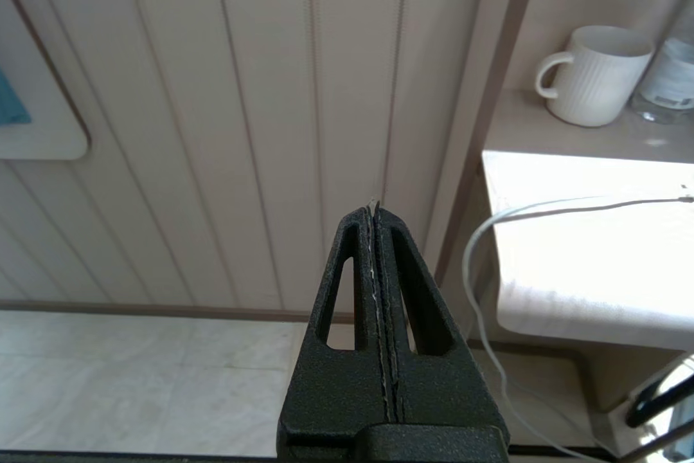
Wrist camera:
Is the ribbed white mug near (x=606, y=58) small enough across to fit a 1.7 inches opening? Reply YES or NO.
Answer:
NO.
